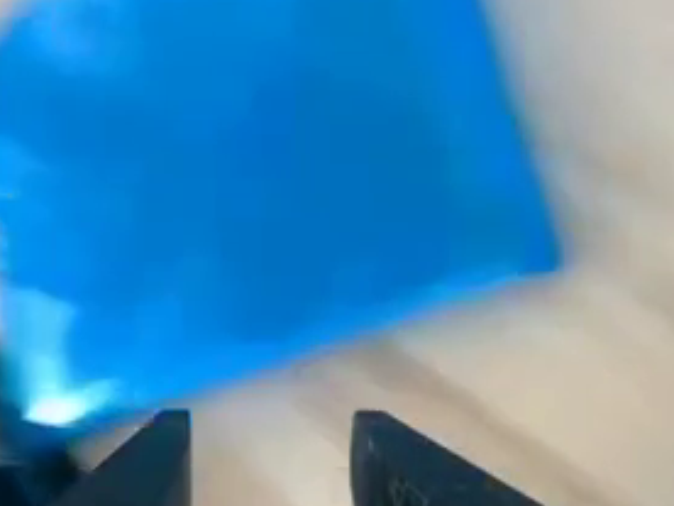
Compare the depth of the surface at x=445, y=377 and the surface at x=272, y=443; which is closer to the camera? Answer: the surface at x=445, y=377
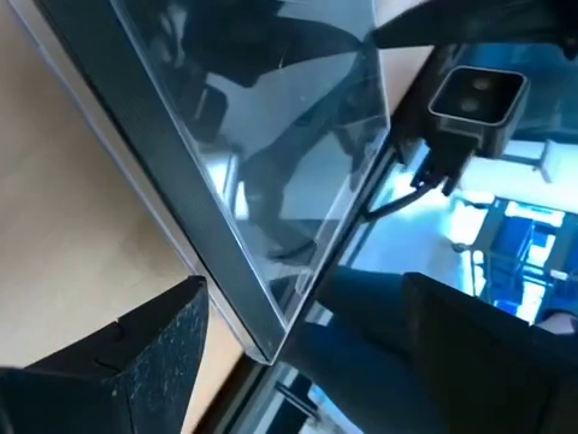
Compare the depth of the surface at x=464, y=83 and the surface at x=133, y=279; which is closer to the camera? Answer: the surface at x=133, y=279
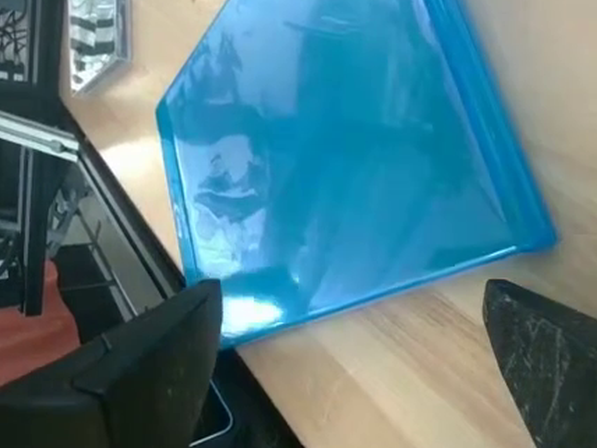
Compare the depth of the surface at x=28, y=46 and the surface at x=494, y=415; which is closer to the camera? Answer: the surface at x=494, y=415
